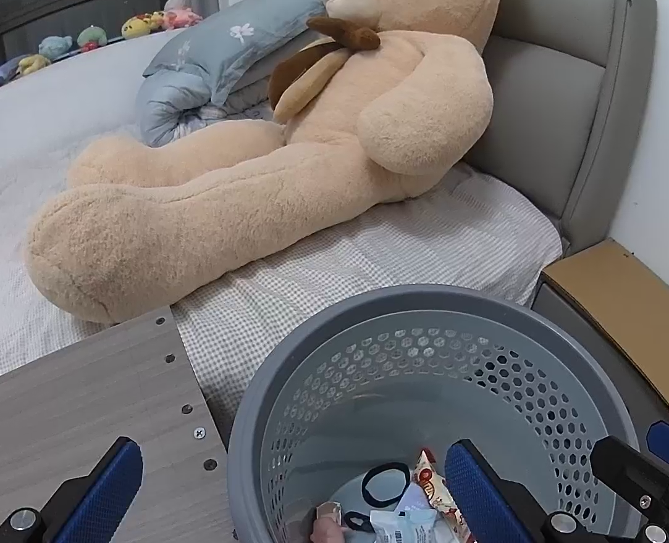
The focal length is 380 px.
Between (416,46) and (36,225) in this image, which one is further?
(416,46)

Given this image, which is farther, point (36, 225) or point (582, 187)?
point (582, 187)

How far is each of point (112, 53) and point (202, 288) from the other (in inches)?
56.32

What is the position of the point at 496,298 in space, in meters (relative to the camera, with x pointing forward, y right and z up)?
(0.280, 0.129, -0.017)

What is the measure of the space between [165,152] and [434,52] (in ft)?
1.679

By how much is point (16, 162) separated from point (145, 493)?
1.744 meters

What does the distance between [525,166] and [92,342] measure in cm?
85.0

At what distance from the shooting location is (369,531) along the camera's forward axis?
1.127ft

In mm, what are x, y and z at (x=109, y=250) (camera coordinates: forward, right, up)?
(338, -226, 30)

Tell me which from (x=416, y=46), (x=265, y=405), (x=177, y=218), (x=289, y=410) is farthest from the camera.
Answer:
(x=416, y=46)

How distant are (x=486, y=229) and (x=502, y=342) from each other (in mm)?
409

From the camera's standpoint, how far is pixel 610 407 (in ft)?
0.661

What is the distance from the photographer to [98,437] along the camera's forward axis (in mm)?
203

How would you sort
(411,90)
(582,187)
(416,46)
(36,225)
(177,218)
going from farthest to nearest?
(582,187)
(416,46)
(411,90)
(177,218)
(36,225)

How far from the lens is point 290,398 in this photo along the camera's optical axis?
0.243m

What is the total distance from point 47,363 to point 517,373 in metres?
0.406

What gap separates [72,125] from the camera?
1.269 metres

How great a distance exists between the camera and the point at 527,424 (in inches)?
11.23

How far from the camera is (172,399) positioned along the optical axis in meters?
0.234

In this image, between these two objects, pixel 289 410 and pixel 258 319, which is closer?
pixel 289 410

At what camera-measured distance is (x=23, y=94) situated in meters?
1.073

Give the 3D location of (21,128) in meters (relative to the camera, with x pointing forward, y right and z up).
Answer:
(1.136, -1.291, 0.699)

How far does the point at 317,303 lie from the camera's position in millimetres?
481
